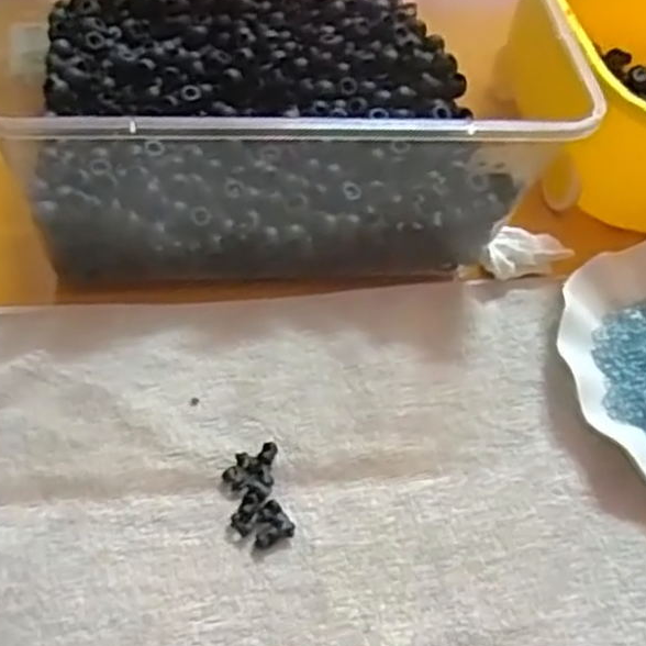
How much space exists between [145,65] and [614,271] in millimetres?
320

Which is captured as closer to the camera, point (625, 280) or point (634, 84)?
point (625, 280)

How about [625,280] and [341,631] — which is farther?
[625,280]

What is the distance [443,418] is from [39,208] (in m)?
0.25

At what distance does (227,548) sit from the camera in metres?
0.40

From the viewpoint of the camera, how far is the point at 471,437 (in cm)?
45.7

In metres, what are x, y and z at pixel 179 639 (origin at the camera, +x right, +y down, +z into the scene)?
(-0.066, 0.146, 0.369)

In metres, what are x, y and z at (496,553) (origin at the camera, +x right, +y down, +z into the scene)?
(0.088, 0.118, 0.419)

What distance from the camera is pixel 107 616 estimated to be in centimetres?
37.0

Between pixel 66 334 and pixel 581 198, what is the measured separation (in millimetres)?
341

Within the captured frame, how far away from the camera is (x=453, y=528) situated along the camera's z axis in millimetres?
424

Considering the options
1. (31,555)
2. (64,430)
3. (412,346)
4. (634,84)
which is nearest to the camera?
(31,555)

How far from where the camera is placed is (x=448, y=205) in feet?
1.55

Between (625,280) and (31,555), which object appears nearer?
(31,555)

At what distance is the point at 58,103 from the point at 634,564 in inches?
16.29

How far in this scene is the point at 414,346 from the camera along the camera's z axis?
484mm

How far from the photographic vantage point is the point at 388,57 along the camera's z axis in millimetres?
570

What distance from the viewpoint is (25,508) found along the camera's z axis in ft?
1.29

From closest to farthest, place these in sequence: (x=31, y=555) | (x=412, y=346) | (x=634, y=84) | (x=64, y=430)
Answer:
(x=31, y=555) → (x=64, y=430) → (x=412, y=346) → (x=634, y=84)

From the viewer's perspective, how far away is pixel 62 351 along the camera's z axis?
450 mm

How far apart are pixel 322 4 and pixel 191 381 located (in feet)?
1.01

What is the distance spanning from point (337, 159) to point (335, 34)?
11.7 cm

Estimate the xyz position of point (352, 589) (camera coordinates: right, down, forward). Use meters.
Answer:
(0.014, 0.131, 0.396)
